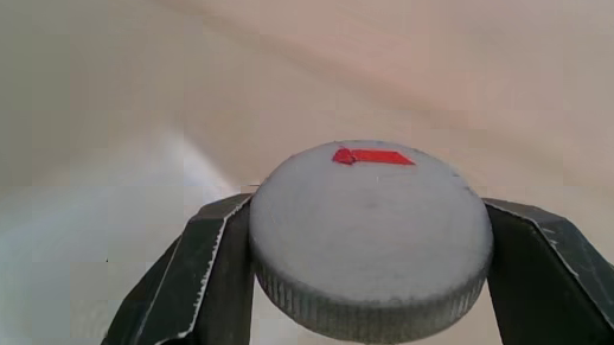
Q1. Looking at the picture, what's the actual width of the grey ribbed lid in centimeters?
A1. 4.3

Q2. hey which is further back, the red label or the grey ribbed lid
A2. red label

